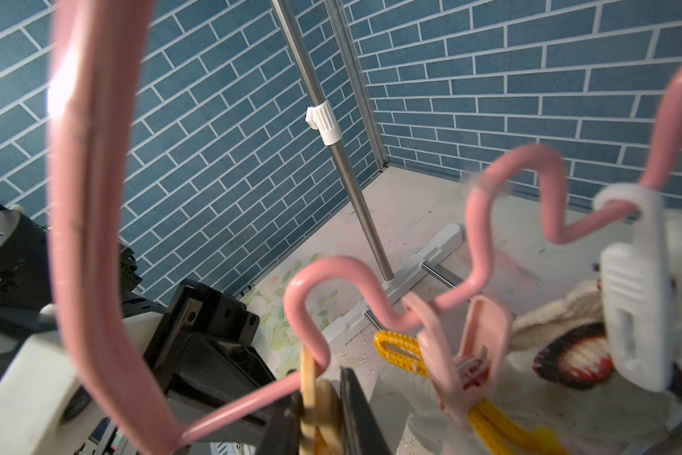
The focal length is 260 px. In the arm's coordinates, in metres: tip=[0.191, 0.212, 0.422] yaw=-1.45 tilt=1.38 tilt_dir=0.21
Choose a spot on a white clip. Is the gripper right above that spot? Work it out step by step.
White clip: at (319, 116)
Spot straight below the gripper: (315, 379)
Gap right in the picture: about -0.002 m
Gap up in the picture: about 0.327 m
Picture right, in the arm's axes = (cos(yaw), sin(yaw)) = (cos(-1.45), sin(-1.45)) = (0.121, -0.993)
Picture up, in the arm's axes = (-sin(yaw), cos(yaw)) = (0.993, 0.121)
Move = gap right * picture right + gap up * picture up = -0.002 * (0.121, -0.993) + 0.327 * (0.993, 0.121) = (0.324, 0.042) m
New position = tip + move = (0.191, 0.212) + (0.324, 0.042) = (0.515, 0.254) m
Length of the move = sqrt(0.324^2 + 0.042^2) = 0.327 m
Lined up (within 0.02 m)? 0.327 >= 0.02, so no
